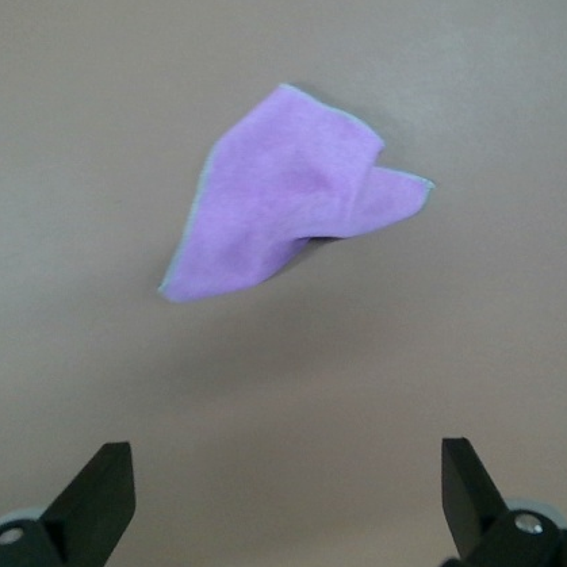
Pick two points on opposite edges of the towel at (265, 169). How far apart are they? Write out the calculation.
True size ≈ 13.1 cm
Opposite edges: (243, 118), (301, 249)
Size in pixels = sqrt((301 - 243)^2 + (249 - 118)^2) = 143 px
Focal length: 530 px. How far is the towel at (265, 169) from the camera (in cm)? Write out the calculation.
Distance from the camera = focal length * true size / size in pixels = 530 * 13.1 / 143 = 48.6 cm
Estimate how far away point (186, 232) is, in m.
0.495
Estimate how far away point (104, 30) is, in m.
0.468
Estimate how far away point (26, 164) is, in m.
0.489
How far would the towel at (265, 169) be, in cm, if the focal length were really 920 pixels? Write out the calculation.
Distance from the camera = focal length * true size / size in pixels = 920 * 13.1 / 143 = 84.3 cm
